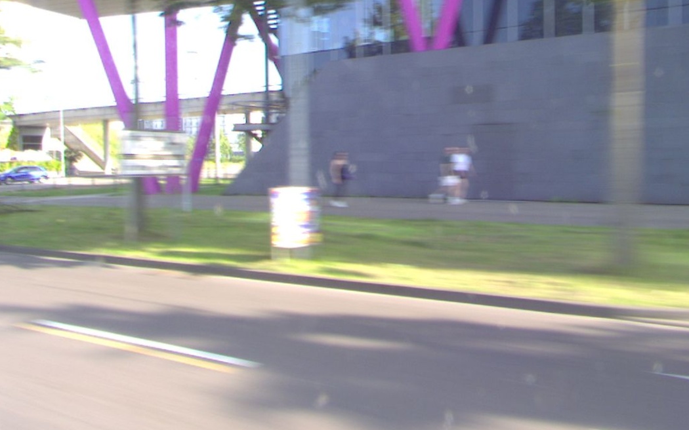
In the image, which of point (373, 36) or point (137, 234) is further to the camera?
point (373, 36)

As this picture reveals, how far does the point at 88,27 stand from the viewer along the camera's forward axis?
3307cm

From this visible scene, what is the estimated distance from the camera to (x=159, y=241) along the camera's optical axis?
1333cm

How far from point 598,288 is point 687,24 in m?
12.7

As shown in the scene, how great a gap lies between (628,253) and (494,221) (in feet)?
23.4

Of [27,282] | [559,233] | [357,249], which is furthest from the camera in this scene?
[559,233]

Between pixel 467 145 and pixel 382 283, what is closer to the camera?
pixel 382 283

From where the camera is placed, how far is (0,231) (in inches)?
634

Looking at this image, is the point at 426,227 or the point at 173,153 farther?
the point at 426,227

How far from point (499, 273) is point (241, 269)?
3.79 m

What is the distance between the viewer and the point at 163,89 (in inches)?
1178

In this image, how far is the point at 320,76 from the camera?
80.3ft

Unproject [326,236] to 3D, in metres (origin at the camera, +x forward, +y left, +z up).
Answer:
(13.43, 0.34, -0.42)

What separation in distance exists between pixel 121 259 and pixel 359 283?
194 inches

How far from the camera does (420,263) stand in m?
9.90

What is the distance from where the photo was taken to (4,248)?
13.5 metres

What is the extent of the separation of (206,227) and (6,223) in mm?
5219

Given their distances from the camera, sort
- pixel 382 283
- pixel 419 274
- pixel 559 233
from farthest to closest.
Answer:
pixel 559 233 → pixel 419 274 → pixel 382 283

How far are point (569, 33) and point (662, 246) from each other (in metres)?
11.8

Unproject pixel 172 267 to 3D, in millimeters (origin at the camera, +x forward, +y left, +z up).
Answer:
(10648, 2685, -780)

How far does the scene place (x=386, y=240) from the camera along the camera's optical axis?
41.8 ft

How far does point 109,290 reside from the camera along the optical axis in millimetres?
8877

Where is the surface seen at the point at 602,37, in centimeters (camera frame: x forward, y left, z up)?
(1801, -760, 504)
